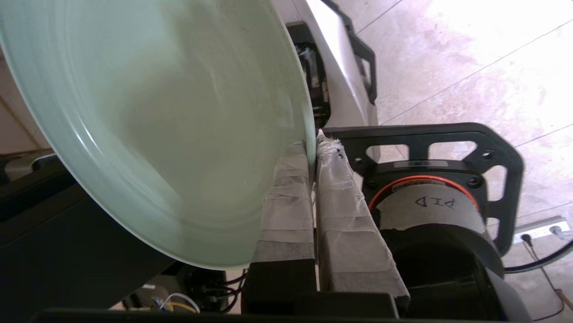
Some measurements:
Prompt: how far is the spot at column 523, row 146 from the spot at column 431, row 115 in real life
A rough figure will do.
Response: 35 centimeters

Prompt: Less than 140 centimeters between the lens and the spot at column 434, row 69?
Response: Yes

Prompt: Which one is farther, camera-wise: the spot at column 523, row 146 or the spot at column 538, row 21?
Response: The spot at column 523, row 146

Prompt: Quick sanity check: the spot at column 359, row 17 more than 45 centimeters out from the camera?
Response: Yes

Prompt: What's the camera depth reading for the spot at column 431, row 115? A rough figure will do.
Response: 106 centimeters

Prompt: Is the camera more than 200 centimeters away from the spot at column 530, row 159?
Response: No

